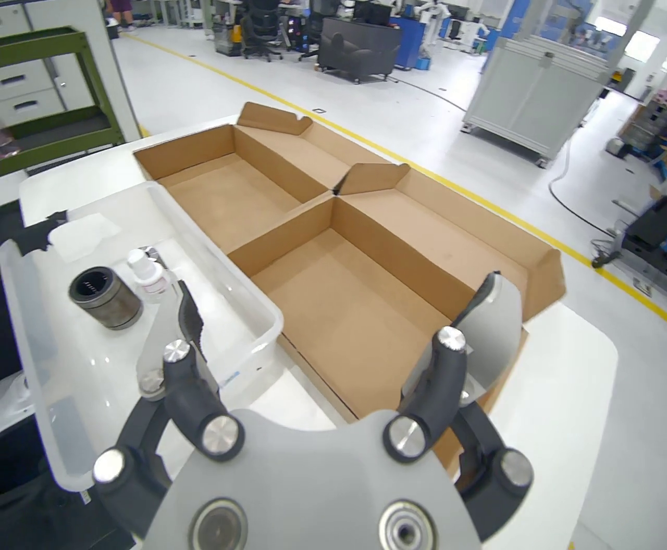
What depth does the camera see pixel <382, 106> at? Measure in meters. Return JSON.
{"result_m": 2.563}

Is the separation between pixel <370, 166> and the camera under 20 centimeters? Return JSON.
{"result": false}

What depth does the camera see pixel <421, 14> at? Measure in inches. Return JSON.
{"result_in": 138.7}

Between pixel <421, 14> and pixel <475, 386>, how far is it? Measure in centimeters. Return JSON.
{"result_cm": 539.8}

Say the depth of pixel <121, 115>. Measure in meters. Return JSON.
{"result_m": 1.537}

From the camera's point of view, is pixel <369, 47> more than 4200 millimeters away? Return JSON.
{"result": false}

